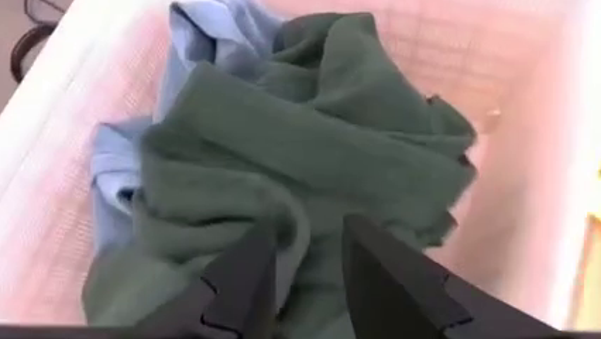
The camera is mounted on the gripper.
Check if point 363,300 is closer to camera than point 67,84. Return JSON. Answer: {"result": true}
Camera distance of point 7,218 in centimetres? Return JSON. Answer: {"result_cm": 25.2}
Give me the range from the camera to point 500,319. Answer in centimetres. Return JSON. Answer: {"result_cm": 6.2}
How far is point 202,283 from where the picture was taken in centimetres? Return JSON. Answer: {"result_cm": 7.0}
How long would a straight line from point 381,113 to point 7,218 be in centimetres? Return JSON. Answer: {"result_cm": 21.8}
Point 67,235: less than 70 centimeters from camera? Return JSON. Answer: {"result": true}
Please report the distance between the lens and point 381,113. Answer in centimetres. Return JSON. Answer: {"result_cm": 23.6}
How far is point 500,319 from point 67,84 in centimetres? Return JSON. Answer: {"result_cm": 27.6}
